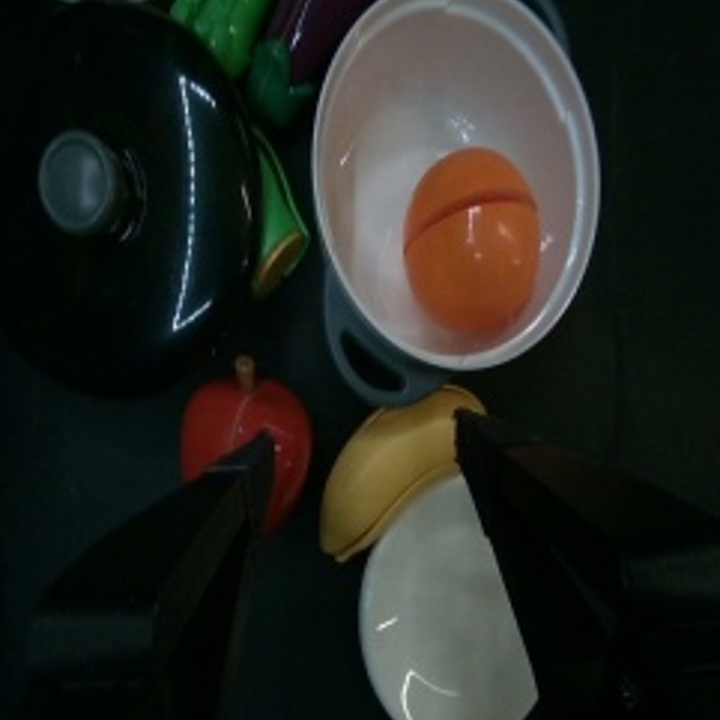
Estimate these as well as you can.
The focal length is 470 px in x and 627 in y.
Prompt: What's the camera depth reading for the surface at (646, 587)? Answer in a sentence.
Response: I'd say 2.8 inches.

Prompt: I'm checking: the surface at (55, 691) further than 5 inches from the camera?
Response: Nope

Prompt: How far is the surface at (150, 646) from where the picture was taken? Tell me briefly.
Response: 2.7 inches from the camera.

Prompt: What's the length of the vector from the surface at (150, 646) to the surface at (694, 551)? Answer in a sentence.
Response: The distance is about 3.3 inches.

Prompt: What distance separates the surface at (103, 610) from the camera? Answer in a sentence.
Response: It's about 2.7 inches away.

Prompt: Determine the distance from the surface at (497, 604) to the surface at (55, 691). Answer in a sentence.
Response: They're about 8.4 inches apart.

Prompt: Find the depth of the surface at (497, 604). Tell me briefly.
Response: Somewhere near 9.3 inches.

